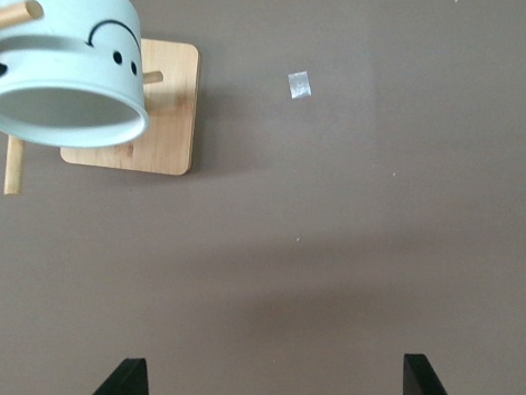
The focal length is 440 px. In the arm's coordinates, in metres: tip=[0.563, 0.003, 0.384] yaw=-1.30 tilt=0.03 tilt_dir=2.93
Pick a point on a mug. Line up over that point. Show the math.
Mug: pixel (64, 71)
Going straight down, the gripper lands at: (302, 214)
Gap right in the image ~ -0.126 m
Gap up in the image ~ 0.128 m
Image right, in the arm's axes = (cos(yaw), sin(yaw)) = (cos(-1.30), sin(-1.30)) = (0.267, -0.964)
Image up, in the arm's axes = (-sin(yaw), cos(yaw)) = (0.964, 0.267)
Move = gap right * image right + gap up * image up = -0.126 * (0.267, -0.964) + 0.128 * (0.964, 0.267) = (0.090, 0.156) m
New position = tip + move = (0.563, 0.003) + (0.090, 0.156) = (0.653, 0.159) m
Length of the move = sqrt(0.090**2 + 0.156**2) = 0.180 m
Lined up already (within 0.02 m)? 0.180 >= 0.02, so no
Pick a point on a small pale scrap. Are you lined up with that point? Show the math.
Small pale scrap: pixel (298, 80)
Going straight down, the gripper lands at: (302, 214)
Gap right in the image ~ -0.002 m
Gap up in the image ~ 0.168 m
Image right, in the arm's axes = (cos(yaw), sin(yaw)) = (cos(-1.30), sin(-1.30)) = (0.267, -0.964)
Image up, in the arm's axes = (-sin(yaw), cos(yaw)) = (0.964, 0.267)
Move = gap right * image right + gap up * image up = -0.002 * (0.267, -0.964) + 0.168 * (0.964, 0.267) = (0.161, 0.047) m
New position = tip + move = (0.563, 0.003) + (0.161, 0.047) = (0.724, 0.050) m
Length of the move = sqrt(0.161**2 + 0.047**2) = 0.168 m
Lined up (within 0.02 m)? 0.168 >= 0.02, so no
